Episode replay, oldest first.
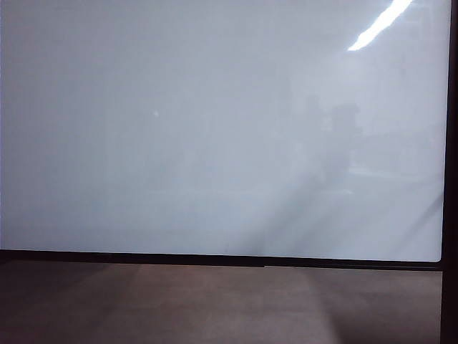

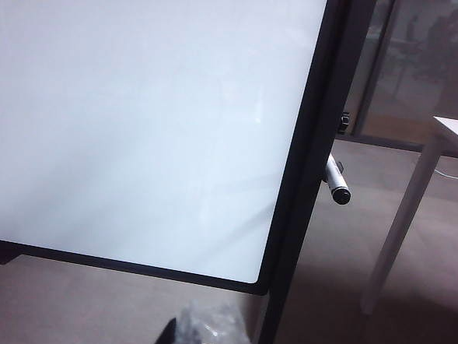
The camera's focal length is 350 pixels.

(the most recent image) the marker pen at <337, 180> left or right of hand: right
